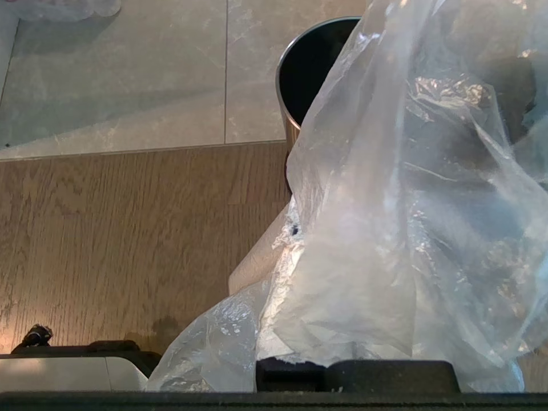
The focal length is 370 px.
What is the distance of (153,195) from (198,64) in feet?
1.07

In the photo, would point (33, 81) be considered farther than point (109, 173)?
Yes

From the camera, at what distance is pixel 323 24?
0.48 m

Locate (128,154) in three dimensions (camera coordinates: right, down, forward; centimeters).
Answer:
(-30.7, -10.8, 80.7)

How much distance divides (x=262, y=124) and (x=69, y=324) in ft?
1.77

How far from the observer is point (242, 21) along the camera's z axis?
887 millimetres

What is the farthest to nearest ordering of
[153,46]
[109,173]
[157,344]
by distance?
[153,46]
[109,173]
[157,344]

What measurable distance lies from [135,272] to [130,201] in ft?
0.48

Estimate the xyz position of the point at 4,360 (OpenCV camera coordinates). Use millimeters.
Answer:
(-321, 185, 461)

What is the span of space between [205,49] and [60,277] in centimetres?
57.7

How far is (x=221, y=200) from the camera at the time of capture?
75.3cm

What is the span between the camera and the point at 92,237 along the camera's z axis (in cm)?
75.9

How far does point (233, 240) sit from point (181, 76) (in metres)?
0.41

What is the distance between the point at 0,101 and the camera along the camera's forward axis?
34.76 inches

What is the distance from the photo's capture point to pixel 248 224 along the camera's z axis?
73.1 centimetres

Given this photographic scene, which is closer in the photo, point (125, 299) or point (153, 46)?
point (125, 299)

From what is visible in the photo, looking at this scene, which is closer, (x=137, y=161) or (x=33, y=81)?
(x=137, y=161)

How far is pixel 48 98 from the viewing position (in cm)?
87.3

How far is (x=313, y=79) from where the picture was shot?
528 mm

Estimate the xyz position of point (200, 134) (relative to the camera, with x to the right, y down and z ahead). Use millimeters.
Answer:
(-156, -152, 803)

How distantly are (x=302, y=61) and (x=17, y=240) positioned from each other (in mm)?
671

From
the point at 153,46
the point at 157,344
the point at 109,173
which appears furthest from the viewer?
the point at 153,46

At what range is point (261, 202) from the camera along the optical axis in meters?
0.74
